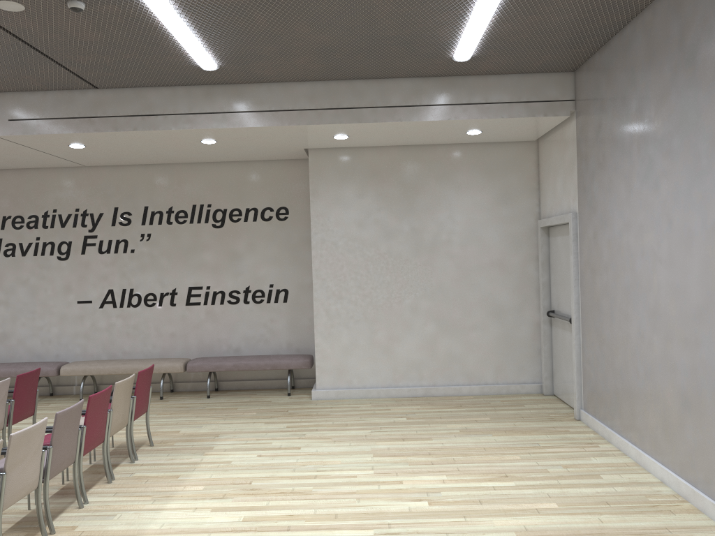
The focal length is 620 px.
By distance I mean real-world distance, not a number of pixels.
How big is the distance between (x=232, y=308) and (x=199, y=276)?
715 millimetres

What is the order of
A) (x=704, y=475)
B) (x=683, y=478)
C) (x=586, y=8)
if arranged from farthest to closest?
(x=586, y=8) > (x=683, y=478) > (x=704, y=475)

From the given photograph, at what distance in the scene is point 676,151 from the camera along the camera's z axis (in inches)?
190

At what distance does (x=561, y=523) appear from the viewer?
175 inches

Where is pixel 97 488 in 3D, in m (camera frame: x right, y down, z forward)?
(-2.29, 1.94, 5.46)

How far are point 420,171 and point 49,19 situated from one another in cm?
496

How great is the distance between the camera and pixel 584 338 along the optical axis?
7.02m

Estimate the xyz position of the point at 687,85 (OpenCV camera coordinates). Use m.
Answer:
(2.47, -1.37, 4.63)

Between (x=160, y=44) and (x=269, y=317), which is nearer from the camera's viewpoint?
(x=160, y=44)

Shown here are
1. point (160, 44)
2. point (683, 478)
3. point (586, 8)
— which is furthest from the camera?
point (160, 44)

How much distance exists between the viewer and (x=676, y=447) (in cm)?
498

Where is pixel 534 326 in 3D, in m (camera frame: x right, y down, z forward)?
(2.47, 0.80, 8.63)

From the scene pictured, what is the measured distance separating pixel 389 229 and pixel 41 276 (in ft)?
17.9

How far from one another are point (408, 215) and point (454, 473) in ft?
13.2

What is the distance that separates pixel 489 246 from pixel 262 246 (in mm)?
3406

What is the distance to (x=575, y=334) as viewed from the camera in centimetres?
714

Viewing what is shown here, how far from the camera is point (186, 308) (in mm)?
9546

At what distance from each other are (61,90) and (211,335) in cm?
409

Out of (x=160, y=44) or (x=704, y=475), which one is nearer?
(x=704, y=475)

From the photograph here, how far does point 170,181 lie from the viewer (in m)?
9.52

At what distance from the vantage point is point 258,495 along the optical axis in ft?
17.0

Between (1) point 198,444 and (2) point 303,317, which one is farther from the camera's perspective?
(2) point 303,317

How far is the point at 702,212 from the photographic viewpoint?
14.7 feet
